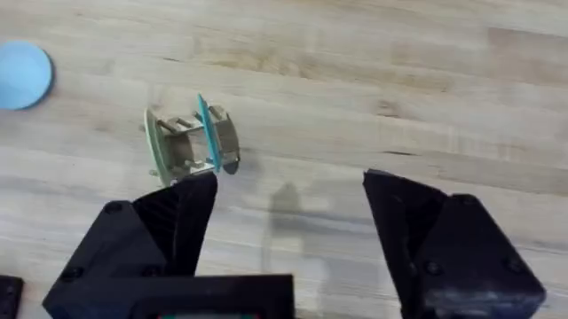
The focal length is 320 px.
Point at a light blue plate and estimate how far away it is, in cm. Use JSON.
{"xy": [27, 72], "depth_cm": 53.1}
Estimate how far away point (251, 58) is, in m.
0.544
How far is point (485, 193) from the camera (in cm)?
52.4
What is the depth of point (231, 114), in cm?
53.3
